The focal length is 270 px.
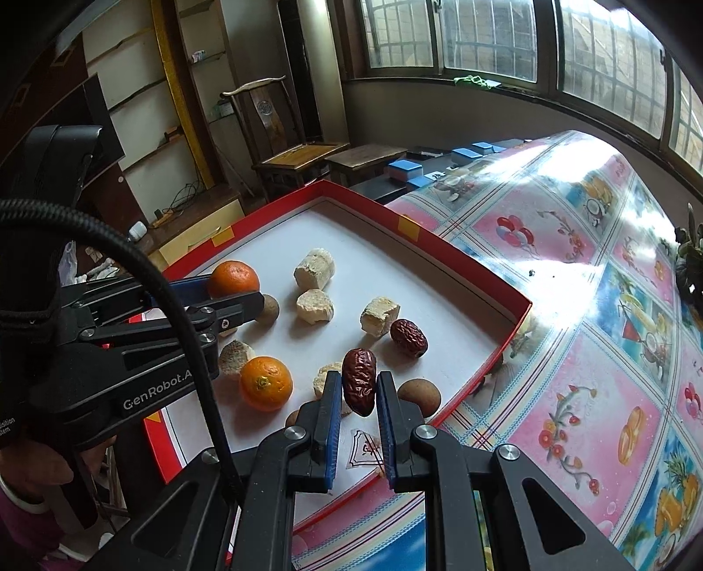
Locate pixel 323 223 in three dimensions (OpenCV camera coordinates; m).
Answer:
(-0.033, -0.096, 0.281)

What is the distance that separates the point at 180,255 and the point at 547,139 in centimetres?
174.3

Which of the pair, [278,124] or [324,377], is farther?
[278,124]

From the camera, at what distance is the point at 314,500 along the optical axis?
12.9 centimetres

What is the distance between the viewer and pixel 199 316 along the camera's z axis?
0.361ft

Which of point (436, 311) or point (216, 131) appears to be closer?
point (436, 311)

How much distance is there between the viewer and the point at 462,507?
48 mm

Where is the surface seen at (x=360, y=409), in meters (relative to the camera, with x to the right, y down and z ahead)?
(0.003, 0.044, 0.118)

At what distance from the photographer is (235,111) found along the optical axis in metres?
1.090

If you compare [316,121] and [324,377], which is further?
[316,121]

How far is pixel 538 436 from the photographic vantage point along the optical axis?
0.439 ft

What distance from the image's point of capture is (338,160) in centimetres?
119.6

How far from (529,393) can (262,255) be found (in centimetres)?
26.6

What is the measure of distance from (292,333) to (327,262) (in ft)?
0.199

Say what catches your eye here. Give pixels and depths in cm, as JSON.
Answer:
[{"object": "wrinkled red date", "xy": [359, 388], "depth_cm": 11.8}, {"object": "worktop", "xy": [571, 334], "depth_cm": 17.4}]

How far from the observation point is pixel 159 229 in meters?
1.399

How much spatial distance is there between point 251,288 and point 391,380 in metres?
0.110

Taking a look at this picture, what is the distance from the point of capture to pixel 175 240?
1302 millimetres
